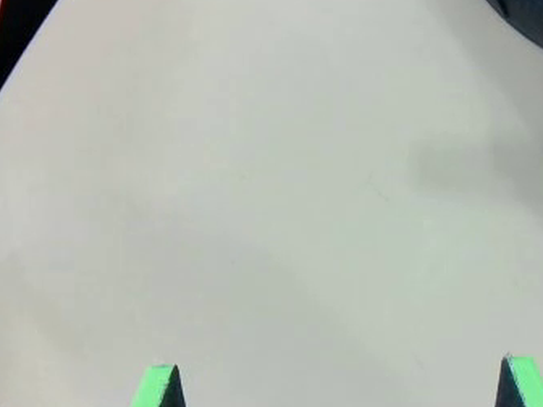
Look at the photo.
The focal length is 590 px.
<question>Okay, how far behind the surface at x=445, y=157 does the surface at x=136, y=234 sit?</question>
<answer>10.0 cm</answer>
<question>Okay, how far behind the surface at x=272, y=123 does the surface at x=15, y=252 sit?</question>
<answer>11.9 cm</answer>
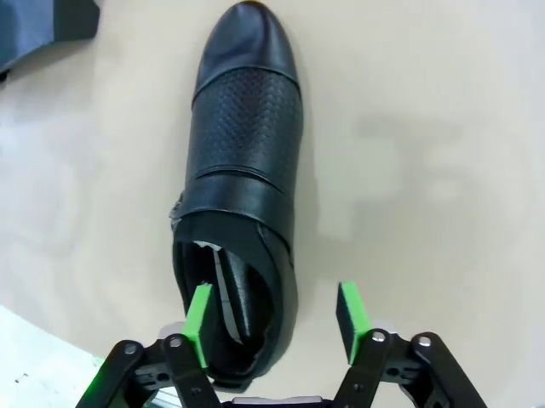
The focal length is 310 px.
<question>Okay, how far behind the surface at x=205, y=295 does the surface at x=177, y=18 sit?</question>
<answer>11.0 cm</answer>
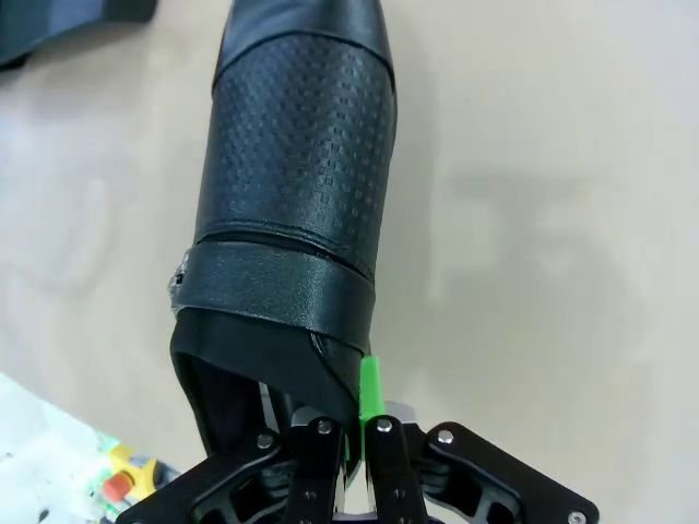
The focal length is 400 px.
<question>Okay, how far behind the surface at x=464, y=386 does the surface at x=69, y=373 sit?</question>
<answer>9.6 cm</answer>
